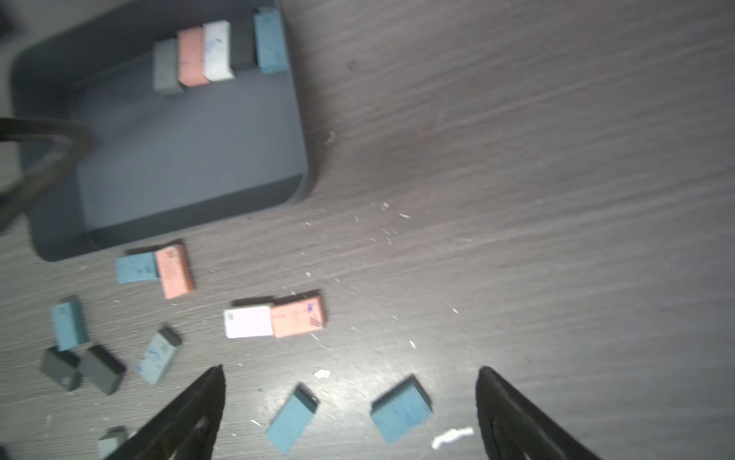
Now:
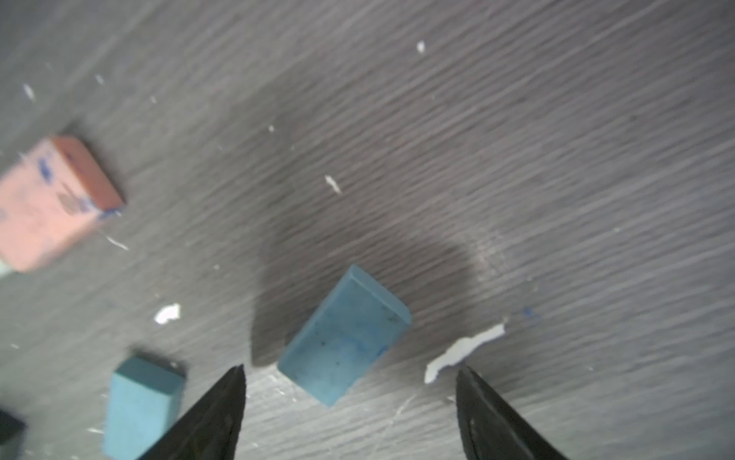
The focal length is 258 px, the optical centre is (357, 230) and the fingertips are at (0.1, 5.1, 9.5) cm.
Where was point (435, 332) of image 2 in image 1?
[441, 422]
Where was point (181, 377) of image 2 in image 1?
[314, 406]
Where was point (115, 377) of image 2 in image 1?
[293, 397]
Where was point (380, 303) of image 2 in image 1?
[422, 401]
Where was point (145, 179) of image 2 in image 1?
[338, 317]
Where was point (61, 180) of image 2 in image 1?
[314, 313]
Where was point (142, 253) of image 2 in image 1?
[322, 344]
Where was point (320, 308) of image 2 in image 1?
[397, 396]
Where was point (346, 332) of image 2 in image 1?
[405, 409]
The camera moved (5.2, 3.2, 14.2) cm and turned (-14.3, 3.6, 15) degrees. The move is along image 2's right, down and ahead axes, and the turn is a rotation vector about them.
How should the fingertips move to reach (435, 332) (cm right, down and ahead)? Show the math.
Same point in image 1: (441, 422)
Lens distortion: small, but non-square pixels can throw off triangulation
Depth ≈ 8.9 cm
Right of the camera ≈ 2.7 cm
Down from the camera ≈ 3.3 cm
Offset = (right, down, depth) − fingertips = (2.7, 3.3, 8.9) − (0.1, 5.1, 9.5) = (2.6, -1.8, -0.6) cm
Between the fingers? no
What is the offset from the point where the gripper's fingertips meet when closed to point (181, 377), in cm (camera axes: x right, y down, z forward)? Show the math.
Same point in image 1: (314, 406)
Lens distortion: small
Without the rotation = (314, 406) rotated by (14.3, -3.6, -15) degrees = (338, 331)
Disparity in x = 338 − 181 = 157 px
Pixels from centre = 338 − 357 = -19 px
Depth = (focal length × move right − pixels from centre × move ahead) ÷ disparity = (258 × 5.2 − (-19) × 14.2) ÷ 157 = (1341.6 − (-269.8)) ÷ 157 = 1611.4 ÷ 157 = 10.3 cm
Right of the camera ≈ -7.0 cm
Down from the camera ≈ 5.5 cm
Offset = (right, down, depth) − fingertips = (-7.0, 5.5, 10.3) − (0.1, 5.1, 9.5) = (-7.1, 0.4, 0.8) cm
Between the fingers? no
